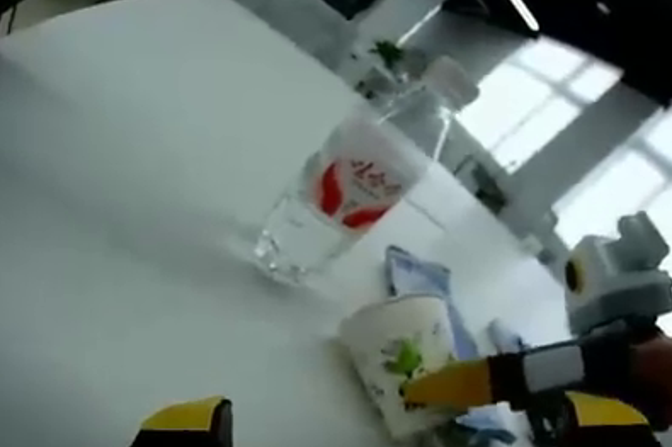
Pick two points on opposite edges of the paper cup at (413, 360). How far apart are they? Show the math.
True size ≈ 6.0 cm
Edge pixels: (363, 382), (453, 344)
Size in pixels = sqrt((453 - 363)^2 + (382 - 344)^2) = 98 px
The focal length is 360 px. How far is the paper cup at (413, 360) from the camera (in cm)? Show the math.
Depth = focal length * true size / size in pixels = 360 * 6.0 / 98 = 22.0 cm
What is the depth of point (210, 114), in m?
0.305
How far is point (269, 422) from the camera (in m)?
0.157
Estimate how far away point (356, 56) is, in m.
2.892
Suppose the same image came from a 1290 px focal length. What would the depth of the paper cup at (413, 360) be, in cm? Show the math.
Depth = focal length * true size / size in pixels = 1290 * 6.0 / 98 = 79.0 cm
